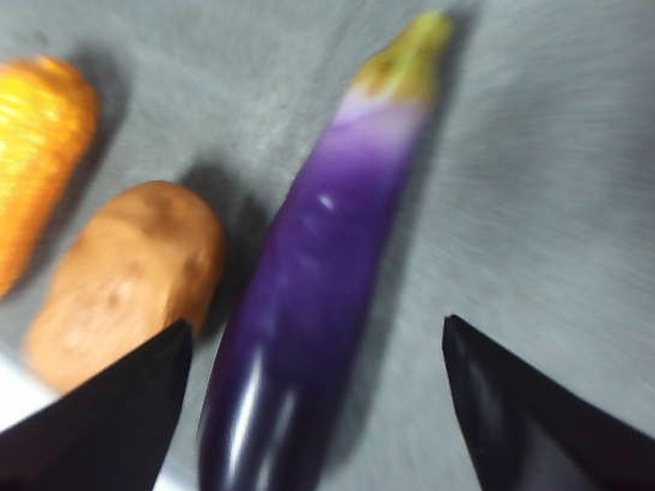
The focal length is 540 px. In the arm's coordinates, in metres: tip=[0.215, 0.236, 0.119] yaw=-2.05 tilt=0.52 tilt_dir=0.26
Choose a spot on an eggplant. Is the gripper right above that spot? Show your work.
Eggplant: pixel (319, 281)
Going straight down, the gripper lands at: (402, 283)
Offset right in the picture: about -0.018 m
Offset up in the picture: about 0.005 m
Picture right, in the arm's axes = (cos(yaw), sin(yaw)) = (cos(-2.05), sin(-2.05)) = (-0.461, -0.887)
Picture up, in the arm's axes = (-sin(yaw), cos(yaw)) = (0.887, -0.461)
Move = offset right * picture right + offset up * picture up = -0.018 * (-0.461, -0.887) + 0.005 * (0.887, -0.461) = (0.013, 0.014) m
Goal = tip + move = (0.215, 0.236) + (0.013, 0.014) = (0.228, 0.250) m
Distance to move = sqrt(0.013^2 + 0.014^2) = 0.019 m
Lined up (within 0.02 m)? 0.019 < 0.02, so yes
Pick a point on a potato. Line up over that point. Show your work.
Potato: pixel (134, 281)
Going straight down, the gripper lands at: (402, 283)
Offset right in the picture: about -0.085 m
Offset up in the picture: about 0.002 m
Picture right, in the arm's axes = (cos(yaw), sin(yaw)) = (cos(-2.05), sin(-2.05)) = (-0.461, -0.887)
Picture up, in the arm's axes = (-sin(yaw), cos(yaw)) = (0.887, -0.461)
Move = offset right * picture right + offset up * picture up = -0.085 * (-0.461, -0.887) + 0.002 * (0.887, -0.461) = (0.041, 0.074) m
Goal = tip + move = (0.215, 0.236) + (0.041, 0.074) = (0.256, 0.310) m
Distance to move = sqrt(0.041^2 + 0.074^2) = 0.085 m
Already lined up (within 0.02 m)? 0.085 >= 0.02, so no
